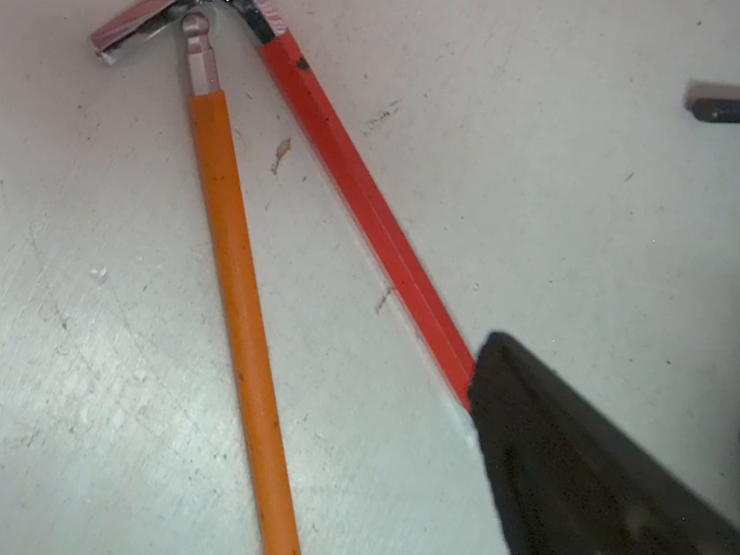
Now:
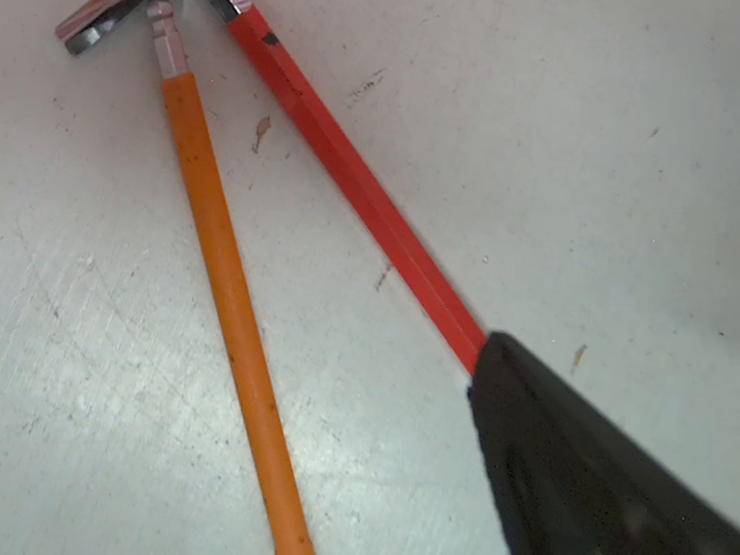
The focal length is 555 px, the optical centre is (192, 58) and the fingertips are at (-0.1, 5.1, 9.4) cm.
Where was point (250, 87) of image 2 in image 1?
[274, 108]
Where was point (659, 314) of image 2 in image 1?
[619, 343]
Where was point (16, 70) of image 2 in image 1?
[40, 73]
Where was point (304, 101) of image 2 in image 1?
[328, 128]
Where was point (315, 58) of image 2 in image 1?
[337, 84]
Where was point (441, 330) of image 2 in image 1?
[434, 350]
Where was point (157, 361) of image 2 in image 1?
[162, 376]
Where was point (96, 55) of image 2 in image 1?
[126, 65]
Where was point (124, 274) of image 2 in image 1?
[136, 287]
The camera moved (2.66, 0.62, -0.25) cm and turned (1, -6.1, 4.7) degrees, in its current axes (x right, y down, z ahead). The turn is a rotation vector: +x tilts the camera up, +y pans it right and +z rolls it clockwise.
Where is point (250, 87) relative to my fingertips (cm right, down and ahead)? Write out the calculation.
Match in image 1: (274, 108)
Lens distortion: small
With the camera's turn undone = (274, 108) rotated by (-1, 6.1, -4.7) degrees = (340, 109)
Disparity in x = 340 - 250 = 90 px
Pixels from centre = 340 - 192 = 148 px
Depth = (focal length × move right - pixels from centre × move ahead) / disparity = (555 × 2.66 - 148 × (-0.25)) / 90 = (1476.3 - (-37)) / 90 = 1513.3 / 90 = 16.8 cm
Right of the camera = (x - centre x) × depth / focal length = (250 - 192) × 16.8 / 555 = 1.8 cm
Down from the camera = (y - centre y) × depth / focal length = (87 - 58) × 16.8 / 555 = 0.9 cm
Offset = (right, down, depth) - fingertips = (1.8, 0.9, 16.8) - (-0.1, 5.1, 9.4) = (1.9, -4.2, 7.4) cm
Would closing now pinch that exact spot? no
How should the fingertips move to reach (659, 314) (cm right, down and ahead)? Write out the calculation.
Match in image 1: (619, 343)
Lens distortion: small
With the camera's turn undone = (619, 343) rotated by (-1, 6.1, -4.7) degrees = (752, 342)
Disparity in x = 752 - 659 = 93 px
Pixels from centre = 752 - 192 = 560 px
Depth = (focal length × move right - pixels from centre × move ahead) / disparity = (555 × 2.66 - 560 × (-0.25)) / 93 = (1476.3 - (-140)) / 93 = 1616.3 / 93 = 17.4 cm
Right of the camera ≈ 14.7 cm
Down from the camera ≈ 7.6 cm
Offset = (right, down, depth) - fingertips = (14.7, 7.6, 17.4) - (-0.1, 5.1, 9.4) = (14.8, 2.5, 8.0) cm
Would closing now pinch that exact spot? no
